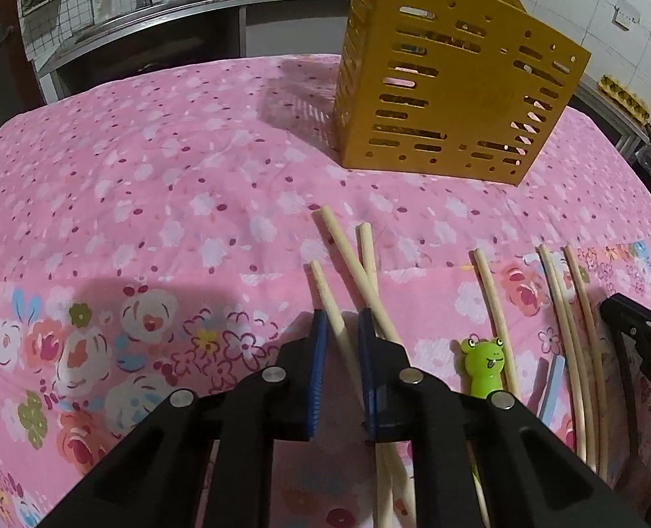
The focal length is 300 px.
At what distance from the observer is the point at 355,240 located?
6.06 inches

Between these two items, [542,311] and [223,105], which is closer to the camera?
[542,311]

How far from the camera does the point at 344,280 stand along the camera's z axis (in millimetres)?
141

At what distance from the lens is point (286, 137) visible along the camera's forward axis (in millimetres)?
191

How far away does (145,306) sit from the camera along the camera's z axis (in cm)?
12.1

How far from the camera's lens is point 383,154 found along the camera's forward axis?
0.176 meters

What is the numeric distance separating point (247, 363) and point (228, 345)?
0.011 meters

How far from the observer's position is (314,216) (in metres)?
0.159

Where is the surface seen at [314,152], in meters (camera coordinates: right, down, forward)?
(-0.008, -0.072, 0.185)

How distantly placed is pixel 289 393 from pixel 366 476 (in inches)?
2.34

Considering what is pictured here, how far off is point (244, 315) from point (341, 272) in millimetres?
50

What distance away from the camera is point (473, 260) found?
0.155 meters

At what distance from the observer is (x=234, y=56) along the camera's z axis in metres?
0.760

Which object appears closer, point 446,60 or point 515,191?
point 446,60

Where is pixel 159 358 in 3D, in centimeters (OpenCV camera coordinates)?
(-7.2, 4.2, 11.1)

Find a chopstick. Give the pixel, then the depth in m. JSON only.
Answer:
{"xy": [337, 320], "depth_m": 0.128}

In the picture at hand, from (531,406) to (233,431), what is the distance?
138 mm

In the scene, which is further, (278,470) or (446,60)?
(446,60)

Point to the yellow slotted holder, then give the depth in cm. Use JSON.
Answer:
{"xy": [443, 97], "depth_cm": 14.0}
